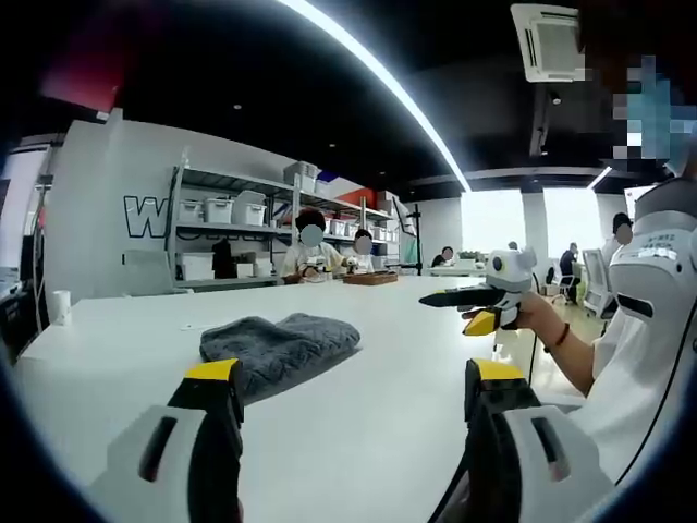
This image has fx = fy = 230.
Camera distance of pixel (305, 288)? Measure in feet. Just the number.
4.3
Checking: how far is pixel (274, 349) from my camera right now? Measure in feet. Just the number.
1.0
How far does the camera sit from pixel (490, 228)? Measure in feet. Just the number.
16.4
Estimate the camera's range to pixel (478, 89). Measure in feet. Just the number.
6.4
Estimate depth: pixel (297, 281). Measure in feet. Just the number.
5.5
What's the spatial distance between pixel (274, 349) and pixel (490, 228)? Measure in feet. Just the number.
19.6
For this image, determine the depth of pixel (443, 160). Measure in feet. Just the number.
13.5
distance camera pixel (258, 335)
Measure in feet. Just the number.
1.1
